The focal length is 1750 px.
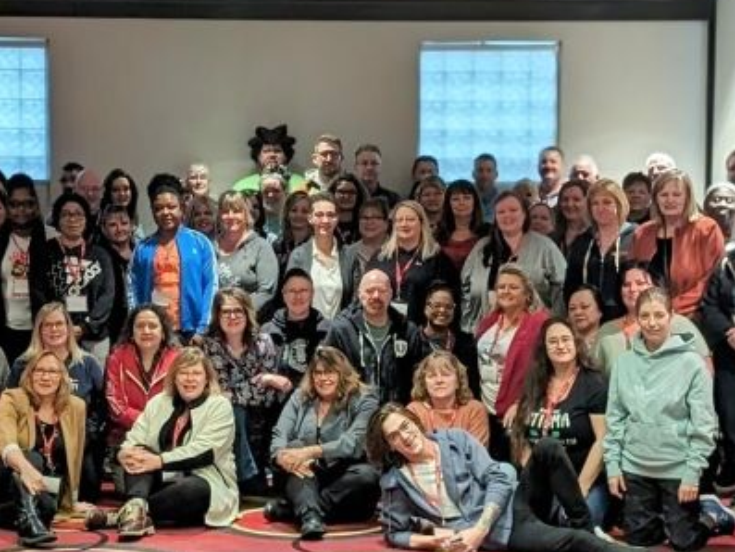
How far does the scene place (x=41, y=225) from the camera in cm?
884

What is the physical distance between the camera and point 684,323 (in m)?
7.62

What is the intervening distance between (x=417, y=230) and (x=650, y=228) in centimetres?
116

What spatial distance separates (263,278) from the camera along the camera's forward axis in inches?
358

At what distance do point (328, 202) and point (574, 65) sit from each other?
444cm

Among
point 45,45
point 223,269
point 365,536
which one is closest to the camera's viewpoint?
point 365,536

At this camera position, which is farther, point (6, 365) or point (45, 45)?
point (45, 45)

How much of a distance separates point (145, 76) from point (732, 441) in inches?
253

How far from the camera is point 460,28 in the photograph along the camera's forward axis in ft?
42.2

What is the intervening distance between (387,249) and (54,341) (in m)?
1.81

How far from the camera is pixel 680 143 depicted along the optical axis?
1299cm

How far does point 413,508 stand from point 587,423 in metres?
0.87

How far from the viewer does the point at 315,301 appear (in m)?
8.89

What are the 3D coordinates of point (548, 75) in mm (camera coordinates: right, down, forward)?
(1321, -1466, 12983)

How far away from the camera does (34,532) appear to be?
7310 mm

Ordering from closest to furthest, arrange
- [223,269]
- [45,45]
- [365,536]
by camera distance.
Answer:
[365,536], [223,269], [45,45]

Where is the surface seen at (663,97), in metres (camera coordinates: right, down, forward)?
(2.15, -1.30, 12.98)

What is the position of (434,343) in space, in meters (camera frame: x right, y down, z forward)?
(0.32, 0.33, 8.46)

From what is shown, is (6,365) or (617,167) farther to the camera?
(617,167)

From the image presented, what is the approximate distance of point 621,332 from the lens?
26.3ft

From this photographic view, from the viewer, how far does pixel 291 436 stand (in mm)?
8033

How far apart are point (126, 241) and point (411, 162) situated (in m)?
4.18

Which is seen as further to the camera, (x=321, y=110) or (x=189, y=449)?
(x=321, y=110)
